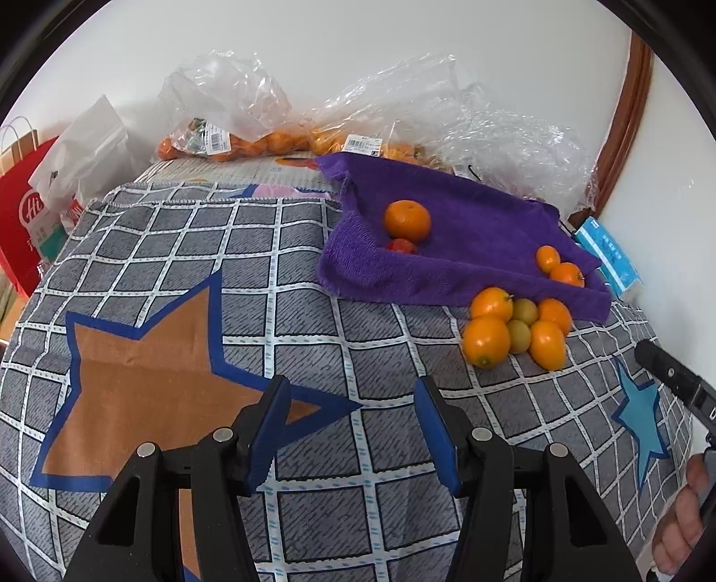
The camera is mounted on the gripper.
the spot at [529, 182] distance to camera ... 0.360m
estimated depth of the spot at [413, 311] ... 0.182m
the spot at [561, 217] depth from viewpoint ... 0.433m
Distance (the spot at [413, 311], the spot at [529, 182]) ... 0.383m
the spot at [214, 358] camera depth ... 0.130m
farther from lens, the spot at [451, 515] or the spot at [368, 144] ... the spot at [368, 144]
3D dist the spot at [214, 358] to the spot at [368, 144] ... 0.357m
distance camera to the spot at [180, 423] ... 0.102m
